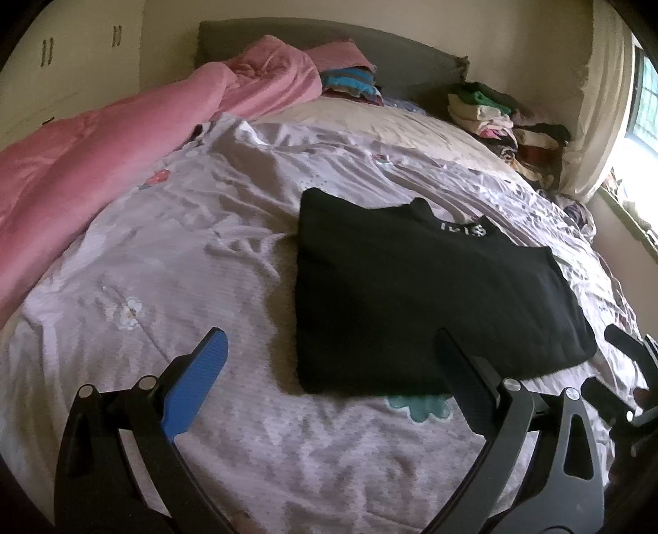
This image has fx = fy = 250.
The estimated depth of the point at <330, 429> from the camera is 14.3cm.
The distance from the camera to the point at <363, 423> comes out to 14.9cm.
From the viewpoint of this photo, the point at <381, 131> is 80.2cm away.
From the lens, the point at <350, 166> is about 42.5cm away.
